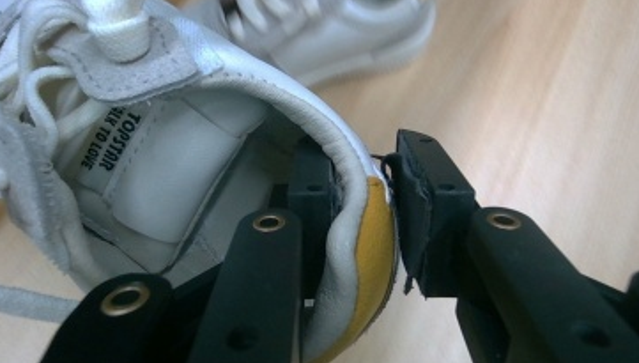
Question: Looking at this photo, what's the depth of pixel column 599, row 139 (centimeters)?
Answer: around 20.0 cm

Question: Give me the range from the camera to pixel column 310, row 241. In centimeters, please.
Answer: around 8.7 cm

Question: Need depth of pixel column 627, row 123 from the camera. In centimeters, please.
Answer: around 20.2 cm

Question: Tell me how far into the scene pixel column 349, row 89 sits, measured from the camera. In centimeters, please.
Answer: around 21.7 cm

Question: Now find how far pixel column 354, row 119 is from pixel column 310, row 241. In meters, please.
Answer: around 0.135 m

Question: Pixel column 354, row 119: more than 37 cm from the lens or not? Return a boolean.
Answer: false

